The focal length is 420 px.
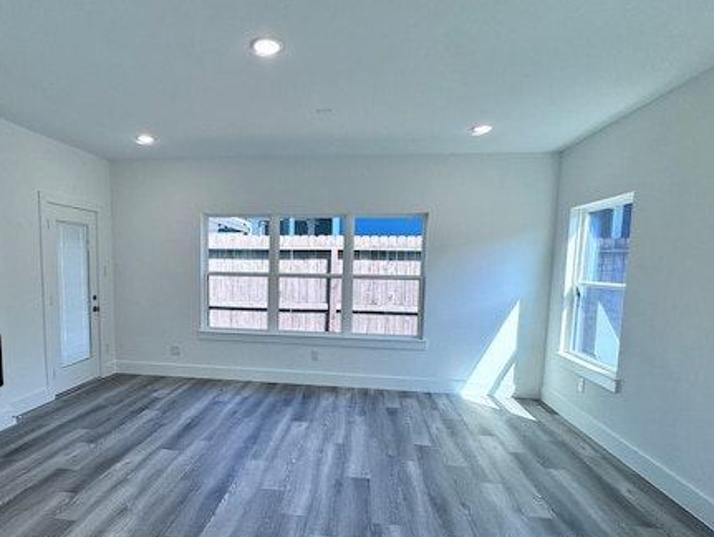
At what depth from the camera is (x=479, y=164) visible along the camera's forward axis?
16.0 ft

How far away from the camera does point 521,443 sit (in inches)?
140

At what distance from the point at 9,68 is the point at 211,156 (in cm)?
240

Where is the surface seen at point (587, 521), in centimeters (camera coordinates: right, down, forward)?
(128, 145, 249)

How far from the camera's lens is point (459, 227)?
488 cm

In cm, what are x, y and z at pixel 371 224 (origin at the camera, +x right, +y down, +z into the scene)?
(12, -48, 502)

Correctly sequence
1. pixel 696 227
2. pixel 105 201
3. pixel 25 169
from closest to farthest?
1. pixel 696 227
2. pixel 25 169
3. pixel 105 201

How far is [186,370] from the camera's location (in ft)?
16.1

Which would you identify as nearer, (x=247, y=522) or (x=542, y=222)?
(x=247, y=522)

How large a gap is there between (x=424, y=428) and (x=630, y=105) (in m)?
2.91

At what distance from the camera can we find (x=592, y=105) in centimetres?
350

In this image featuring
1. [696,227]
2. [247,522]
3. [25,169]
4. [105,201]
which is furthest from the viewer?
[105,201]

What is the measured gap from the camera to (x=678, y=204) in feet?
10.2

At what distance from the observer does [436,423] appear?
3878 millimetres

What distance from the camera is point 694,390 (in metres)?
2.80

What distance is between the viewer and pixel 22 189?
3505mm

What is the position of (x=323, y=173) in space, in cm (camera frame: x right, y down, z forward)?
(-43, -105, 490)

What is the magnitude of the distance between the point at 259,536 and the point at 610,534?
6.20ft

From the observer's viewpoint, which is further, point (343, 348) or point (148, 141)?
point (343, 348)

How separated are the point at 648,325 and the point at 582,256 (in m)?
1.33

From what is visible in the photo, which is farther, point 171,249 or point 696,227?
point 171,249

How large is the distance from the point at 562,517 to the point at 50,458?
11.0 ft

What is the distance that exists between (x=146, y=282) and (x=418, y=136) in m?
3.50
